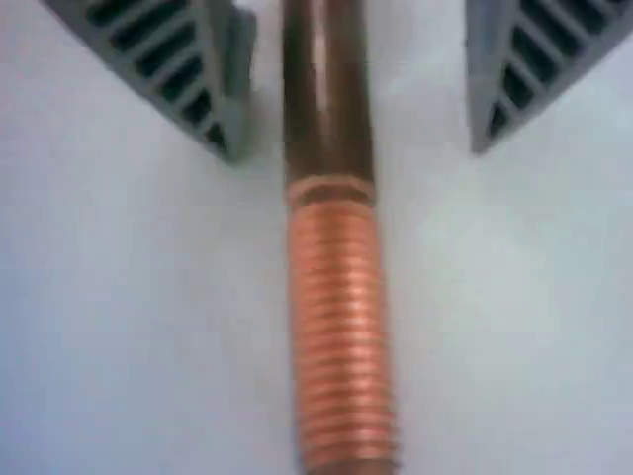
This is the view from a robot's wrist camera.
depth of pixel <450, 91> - 10.5 cm
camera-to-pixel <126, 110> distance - 11.1 cm
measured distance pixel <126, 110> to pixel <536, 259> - 10.8 cm
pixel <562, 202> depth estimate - 10.6 cm
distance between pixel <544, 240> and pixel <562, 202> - 1.0 cm
